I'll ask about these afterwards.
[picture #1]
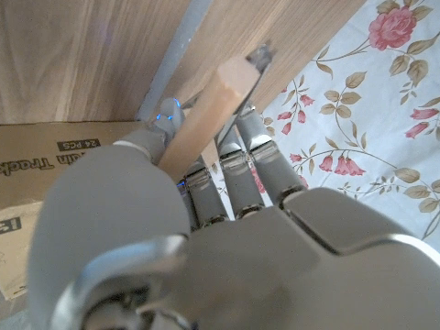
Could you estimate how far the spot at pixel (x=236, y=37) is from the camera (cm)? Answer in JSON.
{"result_cm": 21.6}
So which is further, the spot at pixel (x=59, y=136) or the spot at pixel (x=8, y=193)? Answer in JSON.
{"result": "spot at pixel (x=59, y=136)"}
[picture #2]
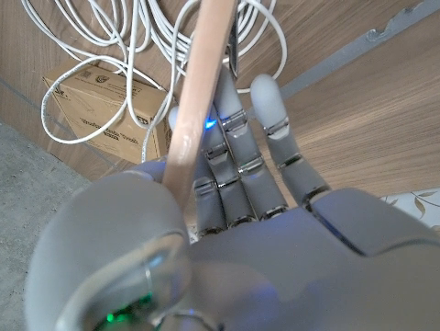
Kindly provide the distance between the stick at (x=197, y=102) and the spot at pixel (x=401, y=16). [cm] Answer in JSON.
{"result_cm": 25.8}
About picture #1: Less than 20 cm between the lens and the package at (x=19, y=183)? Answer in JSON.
{"result": true}
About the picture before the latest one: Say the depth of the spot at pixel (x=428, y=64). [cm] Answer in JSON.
{"result_cm": 30.8}
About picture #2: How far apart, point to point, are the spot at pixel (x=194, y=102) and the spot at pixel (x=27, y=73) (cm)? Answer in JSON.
{"result_cm": 57.3}
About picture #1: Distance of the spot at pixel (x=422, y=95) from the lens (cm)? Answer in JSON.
{"result_cm": 31.3}
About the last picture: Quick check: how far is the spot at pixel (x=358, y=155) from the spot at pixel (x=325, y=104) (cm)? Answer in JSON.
{"result_cm": 10.8}
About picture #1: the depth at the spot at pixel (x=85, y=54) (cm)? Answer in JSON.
{"result_cm": 13.1}
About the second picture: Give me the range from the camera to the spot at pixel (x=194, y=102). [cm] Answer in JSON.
{"result_cm": 9.0}
